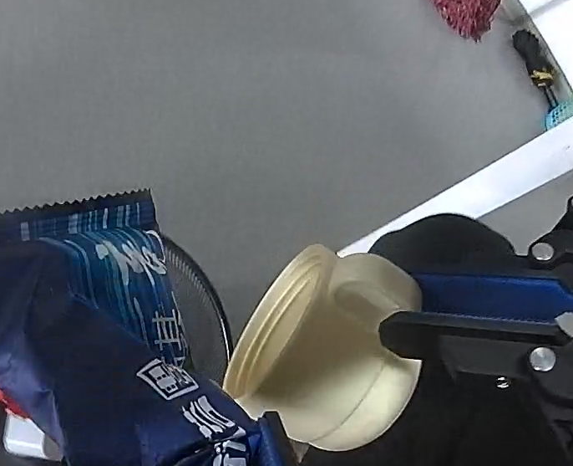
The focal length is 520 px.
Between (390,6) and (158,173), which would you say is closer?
(158,173)

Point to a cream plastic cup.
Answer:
[318, 359]

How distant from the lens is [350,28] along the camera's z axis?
3.826ft

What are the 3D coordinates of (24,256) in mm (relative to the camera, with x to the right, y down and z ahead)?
(-57, 4, 103)

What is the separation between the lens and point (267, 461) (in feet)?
0.32

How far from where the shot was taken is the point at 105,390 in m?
0.10

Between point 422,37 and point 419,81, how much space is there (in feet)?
0.64

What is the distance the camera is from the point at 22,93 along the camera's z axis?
703mm

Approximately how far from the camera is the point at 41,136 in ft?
2.28

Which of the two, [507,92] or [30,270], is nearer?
[30,270]

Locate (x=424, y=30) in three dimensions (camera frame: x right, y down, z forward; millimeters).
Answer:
(409, -570, 1348)

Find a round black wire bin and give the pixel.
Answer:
[205, 288]

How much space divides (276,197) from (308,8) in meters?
0.53

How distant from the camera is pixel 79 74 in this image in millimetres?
765

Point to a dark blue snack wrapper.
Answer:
(114, 380)

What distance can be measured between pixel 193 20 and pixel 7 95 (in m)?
0.40

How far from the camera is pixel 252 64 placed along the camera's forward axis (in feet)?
3.14

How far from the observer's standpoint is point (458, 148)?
119.9 centimetres

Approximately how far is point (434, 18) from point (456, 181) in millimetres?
582

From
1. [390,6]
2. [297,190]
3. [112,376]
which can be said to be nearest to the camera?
[112,376]
